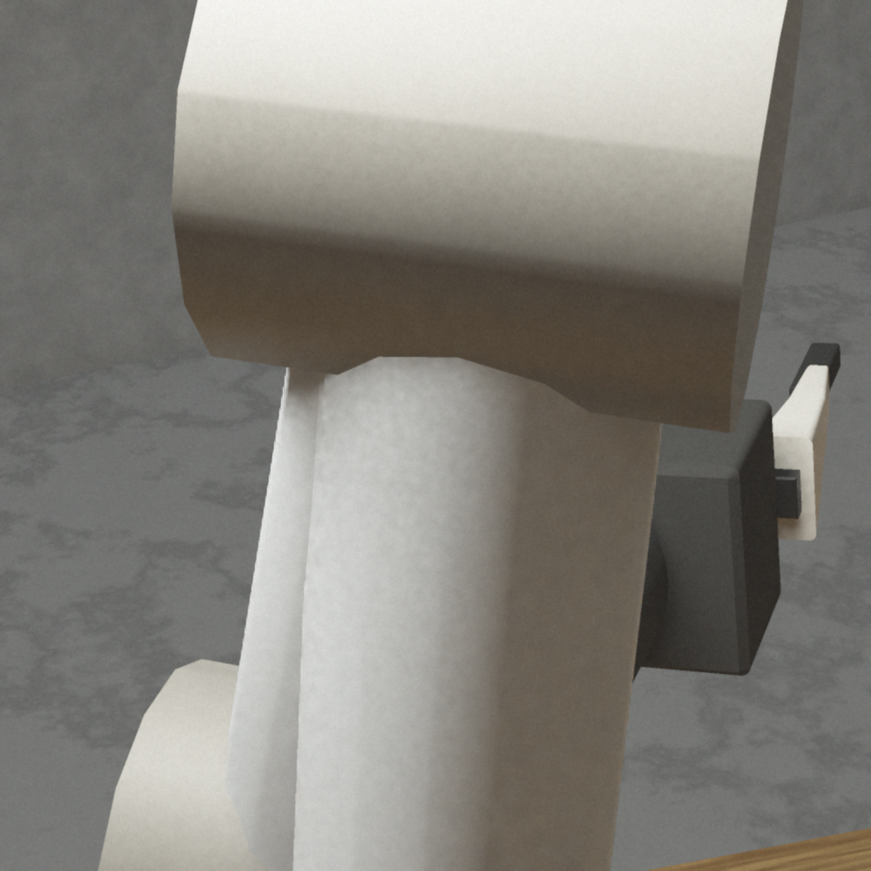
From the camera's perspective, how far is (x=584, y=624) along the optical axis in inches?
10.48

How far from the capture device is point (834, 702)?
2.34 meters

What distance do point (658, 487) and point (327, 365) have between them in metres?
0.20

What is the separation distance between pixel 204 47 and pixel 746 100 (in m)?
0.07

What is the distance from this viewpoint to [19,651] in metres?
2.37

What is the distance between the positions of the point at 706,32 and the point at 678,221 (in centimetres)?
2.4

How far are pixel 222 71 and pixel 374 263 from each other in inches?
1.24

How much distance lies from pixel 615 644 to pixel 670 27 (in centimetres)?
9.5

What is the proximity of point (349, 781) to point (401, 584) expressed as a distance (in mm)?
37

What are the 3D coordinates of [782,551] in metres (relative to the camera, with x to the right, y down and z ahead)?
(0.510, 0.171, 2.676)

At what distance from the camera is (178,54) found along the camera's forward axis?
2.98 meters

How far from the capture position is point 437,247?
23.3 centimetres

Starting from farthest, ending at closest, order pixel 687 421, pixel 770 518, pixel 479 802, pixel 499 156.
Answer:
1. pixel 770 518
2. pixel 479 802
3. pixel 687 421
4. pixel 499 156

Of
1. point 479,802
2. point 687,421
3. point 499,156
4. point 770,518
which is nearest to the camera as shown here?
point 499,156

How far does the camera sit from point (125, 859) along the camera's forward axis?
33.1cm

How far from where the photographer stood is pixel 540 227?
22.9cm

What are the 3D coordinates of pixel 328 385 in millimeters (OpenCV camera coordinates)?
(-15, -7, 262)

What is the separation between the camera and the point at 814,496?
486 mm

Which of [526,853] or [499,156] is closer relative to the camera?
[499,156]

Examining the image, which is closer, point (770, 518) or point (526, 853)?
point (526, 853)

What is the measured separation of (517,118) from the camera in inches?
8.93

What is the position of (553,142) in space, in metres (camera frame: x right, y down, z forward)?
(0.015, -0.036, 0.226)

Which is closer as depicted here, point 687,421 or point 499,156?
point 499,156
